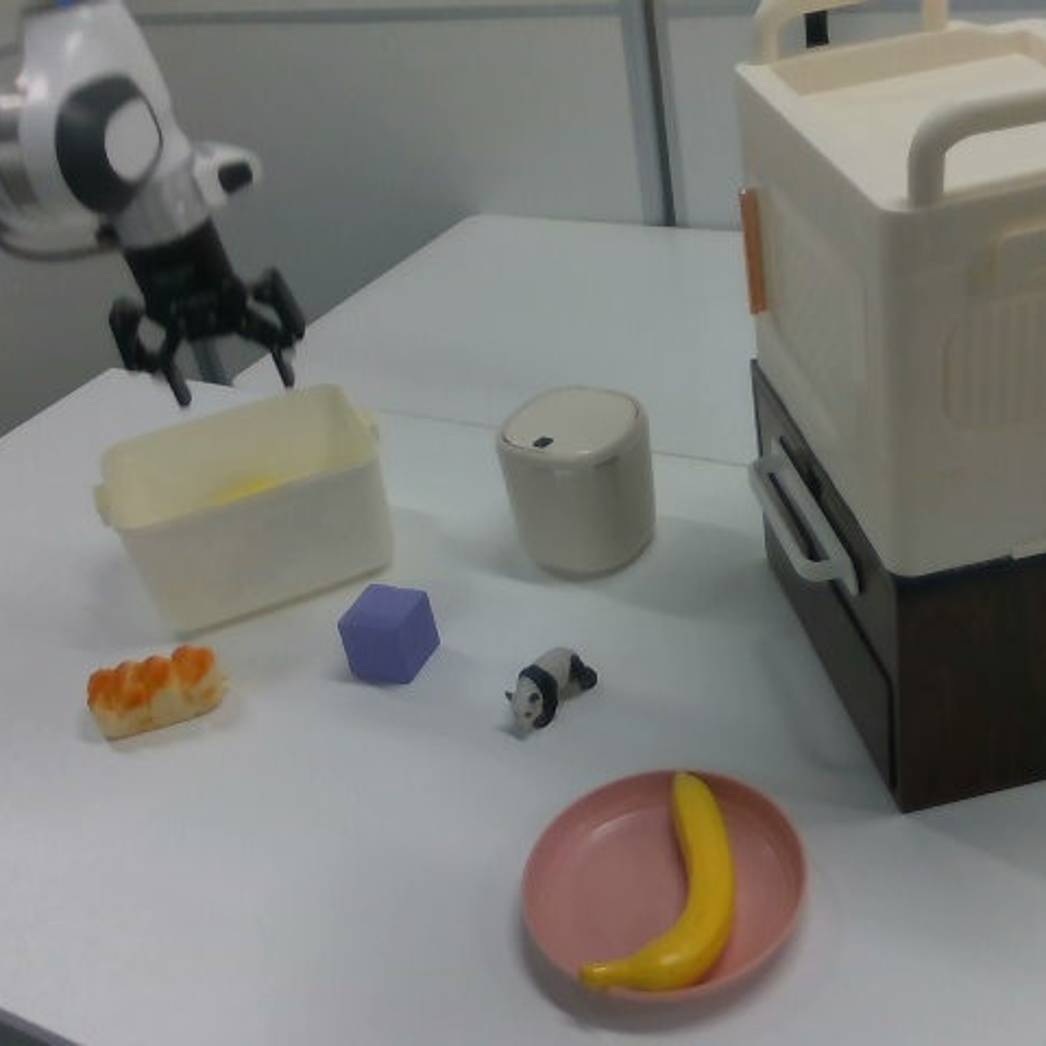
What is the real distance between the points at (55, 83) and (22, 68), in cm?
3.3
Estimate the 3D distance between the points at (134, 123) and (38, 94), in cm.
6.3
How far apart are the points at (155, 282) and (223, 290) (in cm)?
5.6
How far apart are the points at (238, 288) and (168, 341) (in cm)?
7.5
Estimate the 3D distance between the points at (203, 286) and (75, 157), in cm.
18.9
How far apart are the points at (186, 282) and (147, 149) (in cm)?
13.7
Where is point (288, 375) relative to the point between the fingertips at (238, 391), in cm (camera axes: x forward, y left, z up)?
-1.4, -4.7, 1.2
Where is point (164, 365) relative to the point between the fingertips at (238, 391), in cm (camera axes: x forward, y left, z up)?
-3.8, 5.1, 1.8
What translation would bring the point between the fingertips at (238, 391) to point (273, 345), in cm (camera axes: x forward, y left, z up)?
-4.1, -4.1, 3.5
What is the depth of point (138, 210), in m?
0.995
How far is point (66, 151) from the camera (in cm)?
87.1
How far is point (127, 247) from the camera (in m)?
1.045
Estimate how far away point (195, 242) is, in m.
1.036
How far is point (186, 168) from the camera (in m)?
1.006
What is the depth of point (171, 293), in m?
1.049
